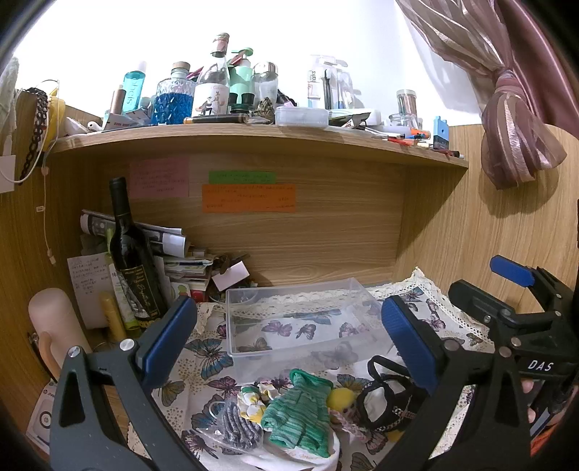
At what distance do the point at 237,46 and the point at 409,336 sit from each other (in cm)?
61.1

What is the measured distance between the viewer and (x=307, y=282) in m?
0.565

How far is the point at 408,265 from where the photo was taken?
1.824 feet

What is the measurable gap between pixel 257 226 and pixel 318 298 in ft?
0.678

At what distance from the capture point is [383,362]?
29.7 cm

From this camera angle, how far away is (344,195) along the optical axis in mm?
526

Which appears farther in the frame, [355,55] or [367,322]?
[355,55]

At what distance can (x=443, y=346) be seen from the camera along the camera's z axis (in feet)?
0.199

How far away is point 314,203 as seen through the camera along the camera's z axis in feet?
1.689

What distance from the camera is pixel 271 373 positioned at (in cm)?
27.0

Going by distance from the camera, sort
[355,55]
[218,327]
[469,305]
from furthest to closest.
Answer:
1. [355,55]
2. [218,327]
3. [469,305]

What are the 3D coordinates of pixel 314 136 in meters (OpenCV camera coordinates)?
(0.032, -0.123, 0.259)

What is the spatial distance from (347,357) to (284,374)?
9.9 centimetres

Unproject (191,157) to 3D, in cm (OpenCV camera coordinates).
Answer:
(-20.7, -16.3, 41.9)

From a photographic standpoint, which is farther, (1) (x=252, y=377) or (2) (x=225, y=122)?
(1) (x=252, y=377)

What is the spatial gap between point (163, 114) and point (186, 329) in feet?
0.931

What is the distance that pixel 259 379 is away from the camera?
0.270 metres

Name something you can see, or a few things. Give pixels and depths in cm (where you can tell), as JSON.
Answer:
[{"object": "butterfly-print cloth", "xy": [210, 358], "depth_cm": 30.2}, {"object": "beige cylinder", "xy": [54, 322]}, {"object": "cluttered shelf", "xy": [253, 133], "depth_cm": 24.2}, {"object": "clear bag", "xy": [237, 427]}, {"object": "floral scrunchie", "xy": [253, 398], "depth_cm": 19.9}, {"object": "green knitted garment", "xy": [300, 416], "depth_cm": 15.3}]
